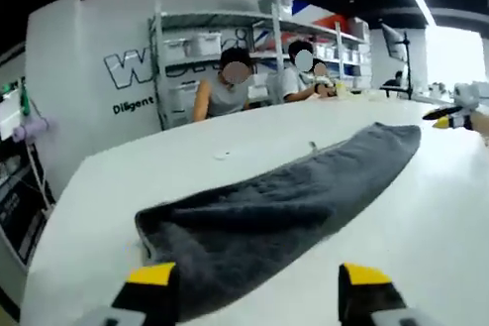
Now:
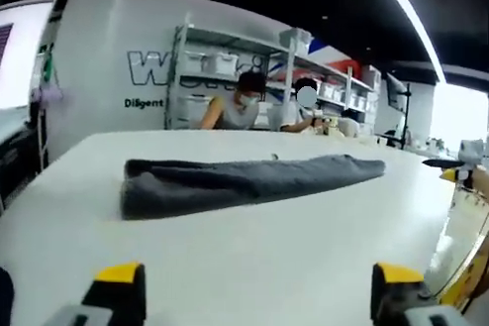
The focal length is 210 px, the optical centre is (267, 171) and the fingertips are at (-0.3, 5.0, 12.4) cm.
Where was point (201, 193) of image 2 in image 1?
[259, 243]
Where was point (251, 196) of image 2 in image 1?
[322, 224]
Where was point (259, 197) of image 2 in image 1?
[334, 220]
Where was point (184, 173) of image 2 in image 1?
[223, 214]
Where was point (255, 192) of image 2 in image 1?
[326, 217]
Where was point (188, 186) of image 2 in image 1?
[235, 233]
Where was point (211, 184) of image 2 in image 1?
[271, 227]
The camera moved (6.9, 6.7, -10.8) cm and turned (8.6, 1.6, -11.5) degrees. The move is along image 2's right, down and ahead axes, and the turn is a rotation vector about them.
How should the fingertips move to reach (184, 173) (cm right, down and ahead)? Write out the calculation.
In image 1: (223, 214)
Lens distortion: small
With the camera's turn undone = (223, 214) rotated by (-8.6, -1.6, 11.5) degrees = (204, 237)
Parallax in y = 237 - 173 = 64 px
Pixels from centre = 237 - 171 = 66 px
Depth = (focal length × move down - pixels from centre × move ahead) / parallax = (210 × 6.7 - 66 × (-10.8)) / 64 = (1407 - (-712.8)) / 64 = 2119.8 / 64 = 33.1 cm
Right of the camera ≈ -13.9 cm
Down from the camera ≈ 0.4 cm
Offset = (right, down, depth) - fingertips = (-13.9, 0.4, 33.1) - (-0.3, 5.0, 12.4) = (-13.6, -4.6, 20.7) cm
Between the fingers? no
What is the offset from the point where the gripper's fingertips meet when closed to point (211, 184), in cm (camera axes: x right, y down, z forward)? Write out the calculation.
In image 1: (271, 227)
Lens distortion: small
With the camera's turn undone = (271, 227) rotated by (-8.6, -1.6, 11.5) degrees = (250, 261)
Parallax in y = 261 - 184 = 77 px
Pixels from centre = 261 - 171 = 90 px
Depth = (focal length × move down - pixels from centre × move ahead) / parallax = (210 × 6.7 - 90 × (-10.8)) / 77 = (1407 - (-972)) / 77 = 2379 / 77 = 30.9 cm
Right of the camera ≈ -8.6 cm
Down from the camera ≈ 2.0 cm
Offset = (right, down, depth) - fingertips = (-8.6, 2.0, 30.9) - (-0.3, 5.0, 12.4) = (-8.3, -3.0, 18.5) cm
Between the fingers? no
